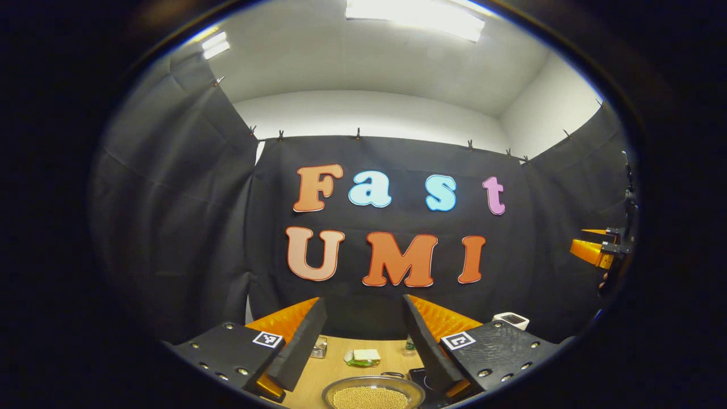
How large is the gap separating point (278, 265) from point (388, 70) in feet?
7.914

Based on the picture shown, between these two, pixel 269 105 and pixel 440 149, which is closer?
pixel 440 149

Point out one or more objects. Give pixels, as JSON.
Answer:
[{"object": "counter", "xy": [335, 363]}, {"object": "metal cup", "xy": [320, 347]}, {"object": "small plate", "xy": [360, 357]}, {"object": "pot", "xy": [372, 393]}, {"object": "white box", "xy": [511, 320]}]

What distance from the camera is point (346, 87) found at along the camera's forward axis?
187.8 centimetres

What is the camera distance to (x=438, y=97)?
6.136 ft

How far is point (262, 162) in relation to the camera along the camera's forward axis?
0.911 metres

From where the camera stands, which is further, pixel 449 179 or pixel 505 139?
pixel 505 139

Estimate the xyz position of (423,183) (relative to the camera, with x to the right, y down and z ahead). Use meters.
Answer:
(0.305, -0.137, 0.879)

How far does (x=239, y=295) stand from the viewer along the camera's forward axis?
632 mm

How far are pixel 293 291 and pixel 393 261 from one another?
1.845 feet

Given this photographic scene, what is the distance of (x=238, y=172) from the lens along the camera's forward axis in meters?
0.761

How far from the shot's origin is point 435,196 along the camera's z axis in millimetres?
834

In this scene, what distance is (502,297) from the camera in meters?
0.576

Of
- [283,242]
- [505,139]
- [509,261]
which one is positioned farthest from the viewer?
[505,139]

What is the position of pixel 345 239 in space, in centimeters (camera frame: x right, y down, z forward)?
(-8.7, 17.6, 85.2)

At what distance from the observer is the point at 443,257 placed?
735mm

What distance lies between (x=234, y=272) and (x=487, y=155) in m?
1.539

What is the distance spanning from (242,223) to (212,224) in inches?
8.13
